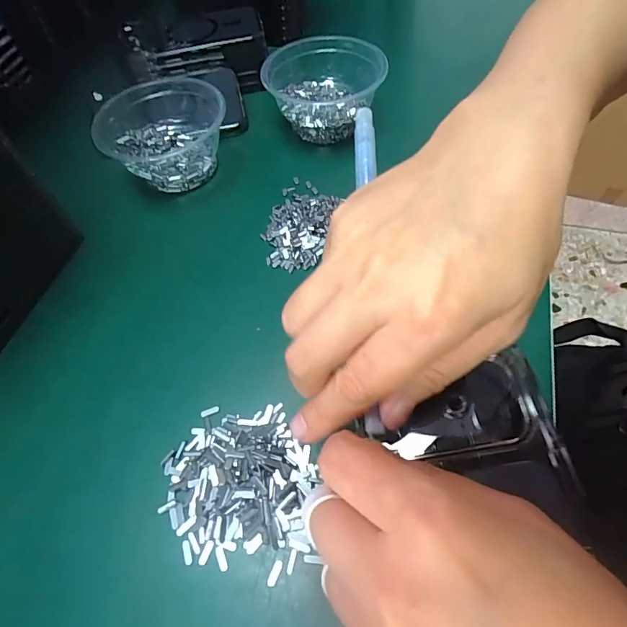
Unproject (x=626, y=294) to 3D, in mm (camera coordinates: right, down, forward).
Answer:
(880, -54, 1181)

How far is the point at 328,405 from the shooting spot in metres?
0.169

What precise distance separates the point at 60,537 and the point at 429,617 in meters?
0.435

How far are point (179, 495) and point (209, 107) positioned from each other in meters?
0.332

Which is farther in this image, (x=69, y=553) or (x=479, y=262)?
(x=69, y=553)

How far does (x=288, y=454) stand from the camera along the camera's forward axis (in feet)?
0.825

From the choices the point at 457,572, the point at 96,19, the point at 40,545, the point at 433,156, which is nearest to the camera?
the point at 457,572

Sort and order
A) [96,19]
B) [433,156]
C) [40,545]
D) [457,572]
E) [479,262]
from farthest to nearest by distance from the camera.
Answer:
1. [96,19]
2. [40,545]
3. [433,156]
4. [479,262]
5. [457,572]

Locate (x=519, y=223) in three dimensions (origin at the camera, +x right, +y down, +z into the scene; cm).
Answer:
(7.1, -3.1, 14.5)

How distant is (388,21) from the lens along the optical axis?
719 millimetres

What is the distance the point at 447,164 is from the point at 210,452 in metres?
0.198

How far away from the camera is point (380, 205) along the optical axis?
0.161 m

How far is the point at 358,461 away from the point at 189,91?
0.378 meters

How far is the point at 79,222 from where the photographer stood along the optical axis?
36.1 centimetres

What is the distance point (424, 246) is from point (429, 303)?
21 millimetres

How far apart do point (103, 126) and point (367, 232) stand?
0.319 meters

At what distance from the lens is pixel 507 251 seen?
0.468ft

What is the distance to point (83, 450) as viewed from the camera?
17.35 inches

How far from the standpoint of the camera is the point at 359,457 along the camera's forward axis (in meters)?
0.133

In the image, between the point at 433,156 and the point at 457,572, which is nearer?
the point at 457,572

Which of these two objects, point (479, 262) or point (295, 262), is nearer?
point (479, 262)

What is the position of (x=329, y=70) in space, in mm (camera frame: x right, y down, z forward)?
(16, -242, 419)

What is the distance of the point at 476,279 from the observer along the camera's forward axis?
0.456ft
